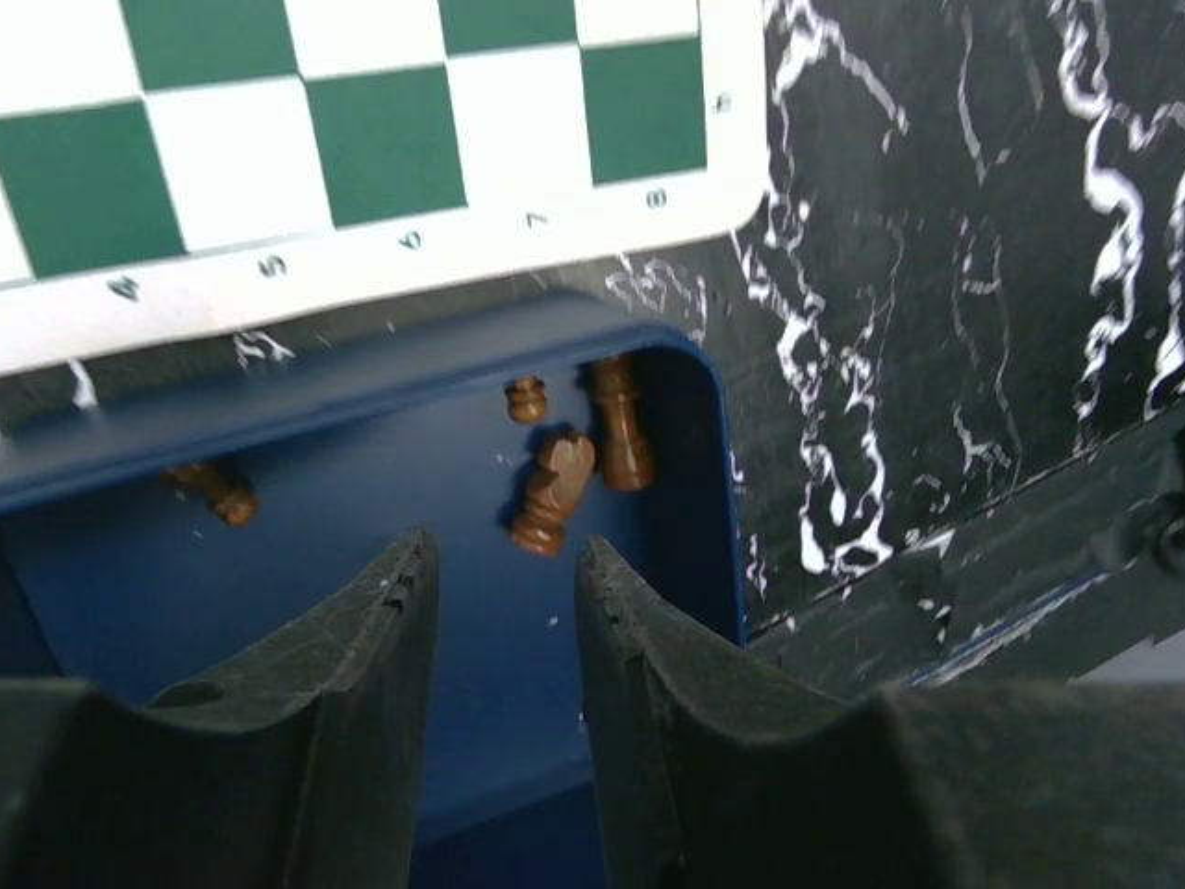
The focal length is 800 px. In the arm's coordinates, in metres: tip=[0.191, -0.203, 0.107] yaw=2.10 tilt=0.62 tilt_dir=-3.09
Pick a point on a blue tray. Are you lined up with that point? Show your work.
Blue tray: pixel (115, 538)
Where the gripper would land if lowered straight down: (406, 414)
Gap right in the picture ≈ -0.082 m
Gap up in the picture ≈ -0.029 m
Picture right, in the arm's axes = (cos(yaw), sin(yaw)) = (cos(2.10), sin(2.10)) = (-0.505, 0.863)
Picture up, in the arm's axes = (-sin(yaw), cos(yaw)) = (-0.863, -0.505)
Move = gap right × picture right + gap up × picture up = -0.082 × (-0.505, 0.863) + (-0.029) × (-0.863, -0.505) = (0.066, -0.056) m
Goal = tip + move = (0.191, -0.203) + (0.066, -0.056) = (0.257, -0.259) m
Distance to move = √(0.066² + (-0.056)²) = 0.087 m
Lined up (within 0.02 m)? 0.087 ≥ 0.02, so no
